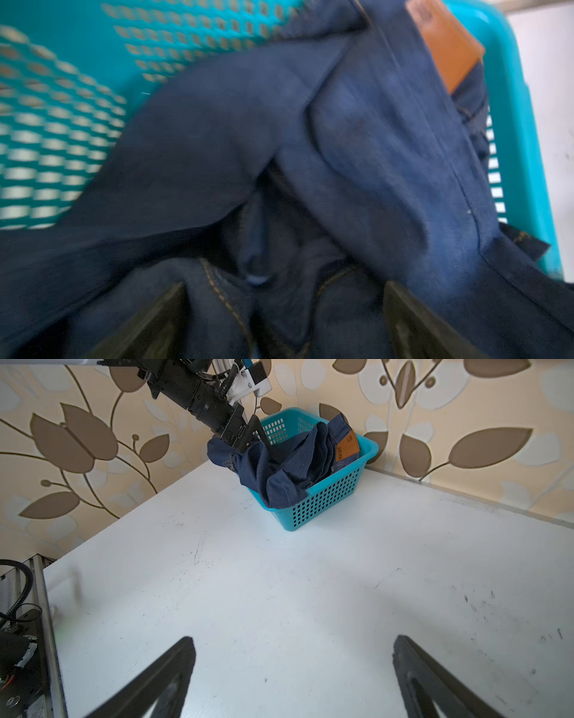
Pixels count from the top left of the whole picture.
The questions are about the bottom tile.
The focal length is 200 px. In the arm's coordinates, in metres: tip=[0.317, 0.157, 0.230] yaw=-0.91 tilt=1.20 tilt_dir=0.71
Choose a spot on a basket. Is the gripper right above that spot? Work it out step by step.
Basket: at (326, 505)
Going straight down, the gripper lands at: (315, 697)
Gap right in the picture ≈ 0.051 m
Gap up in the picture ≈ 0.312 m
Picture right, in the arm's axes = (cos(yaw), sin(yaw)) = (cos(-0.91), sin(-0.91)) = (0.614, -0.790)
Picture up, in the arm's axes = (-sin(yaw), cos(yaw)) = (0.790, 0.614)
Move = gap right · picture right + gap up · picture up = 0.051 · (0.614, -0.790) + 0.312 · (0.790, 0.614) = (0.278, 0.151) m
Target = tip + move = (0.317, 0.157) + (0.278, 0.151) = (0.595, 0.308) m
Distance to move = √(0.278² + 0.151²) = 0.316 m
Lined up (within 0.02 m)? 0.316 ≥ 0.02, so no
